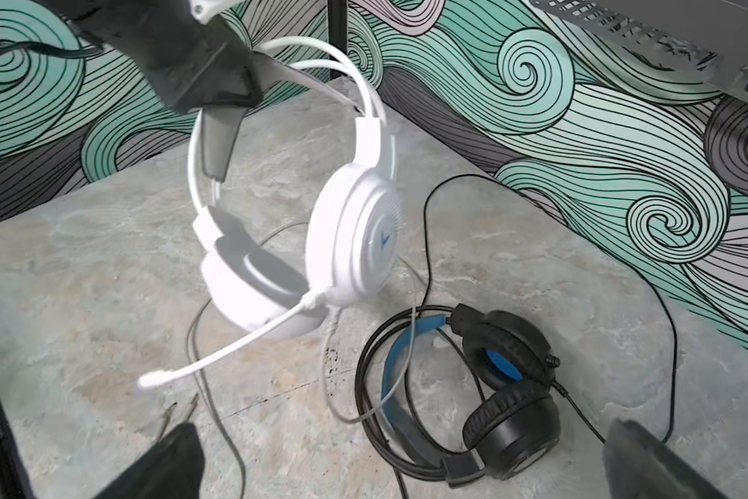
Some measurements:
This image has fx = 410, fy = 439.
in the photo, does the black headset at column 509, row 406 have to go down or up to get to the white headset at column 358, row 230?
A) up
B) down
A)
i need to know: does the black headset at column 509, row 406 go farther from the camera or closer to the camera when it's moved to the white headset at column 358, row 230?
A) closer
B) farther
A)
To withdraw sideways from the white headset at column 358, row 230, should the gripper move to the left or to the right?
A) right
B) left
A)
Is the black headset at column 509, row 406 to the right of the gripper?
A) No
B) Yes
B)
